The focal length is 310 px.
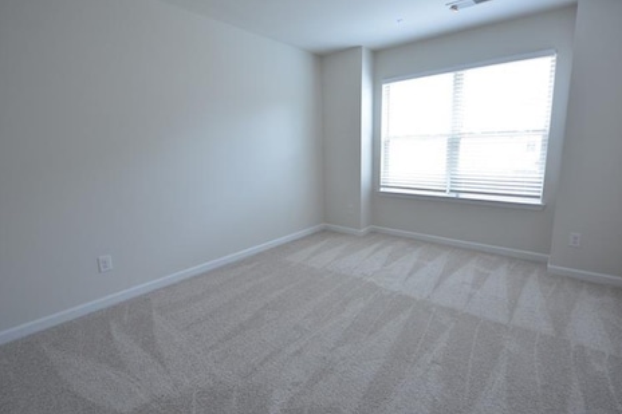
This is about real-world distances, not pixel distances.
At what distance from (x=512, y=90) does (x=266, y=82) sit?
255 centimetres

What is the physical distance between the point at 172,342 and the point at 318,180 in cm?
277

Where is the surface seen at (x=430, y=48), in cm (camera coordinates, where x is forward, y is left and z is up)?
(342, -138, 181)

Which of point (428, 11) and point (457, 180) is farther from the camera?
point (457, 180)

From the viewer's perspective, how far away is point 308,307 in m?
2.37

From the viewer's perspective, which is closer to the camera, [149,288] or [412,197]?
[149,288]

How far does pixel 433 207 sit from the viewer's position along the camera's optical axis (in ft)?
12.1

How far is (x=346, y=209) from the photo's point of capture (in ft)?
13.8

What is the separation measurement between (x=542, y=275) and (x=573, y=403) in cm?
161

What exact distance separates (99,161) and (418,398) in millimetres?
2559

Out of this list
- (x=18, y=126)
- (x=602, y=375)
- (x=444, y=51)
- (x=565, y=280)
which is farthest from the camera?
(x=444, y=51)

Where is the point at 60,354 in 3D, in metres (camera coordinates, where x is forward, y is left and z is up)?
(1.94, 1.49, -0.88)

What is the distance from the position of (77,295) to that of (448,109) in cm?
385

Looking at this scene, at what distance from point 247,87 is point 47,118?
5.59ft

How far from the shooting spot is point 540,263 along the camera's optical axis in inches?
119

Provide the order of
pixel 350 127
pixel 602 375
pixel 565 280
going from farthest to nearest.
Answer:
pixel 350 127
pixel 565 280
pixel 602 375

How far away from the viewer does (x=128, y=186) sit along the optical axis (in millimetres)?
2489

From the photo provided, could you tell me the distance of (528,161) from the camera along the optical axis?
3010 mm

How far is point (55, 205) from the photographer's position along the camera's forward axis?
2166 millimetres

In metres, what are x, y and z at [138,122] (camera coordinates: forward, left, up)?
(2.49, 1.36, 0.68)

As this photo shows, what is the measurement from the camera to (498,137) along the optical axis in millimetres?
3127

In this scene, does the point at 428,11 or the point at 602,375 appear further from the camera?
the point at 428,11

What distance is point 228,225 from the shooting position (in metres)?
3.26
